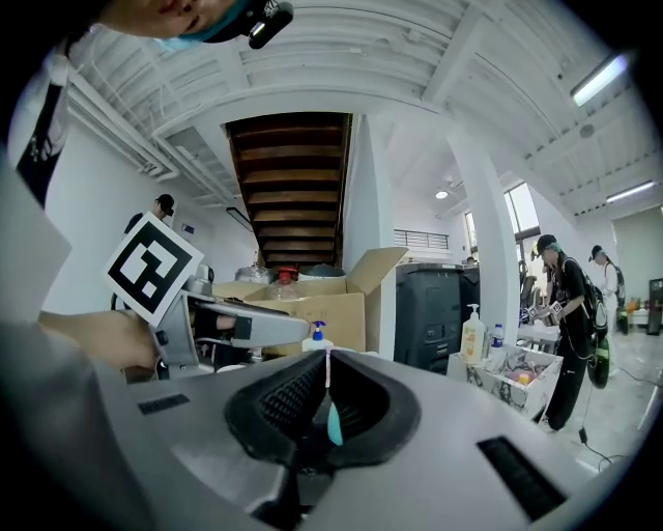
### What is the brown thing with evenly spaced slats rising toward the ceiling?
It is a staircase, seen from underneath.

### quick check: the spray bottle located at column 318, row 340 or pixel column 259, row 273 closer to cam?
The spray bottle located at column 318, row 340.

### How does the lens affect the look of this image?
The wide fisheye lens bends straight lines and leaves the corners dark.

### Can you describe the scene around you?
I'm in a white-walled indoor space with exposed ceiling beams, and several people are around, some of them wearing caps and carrying gear. Near my gripper are an open cardboard box, pump bottles and a marble-patterned box holding some items, with a dark bin behind them. A square black-and-white marker is on another gripper-like device to the left.

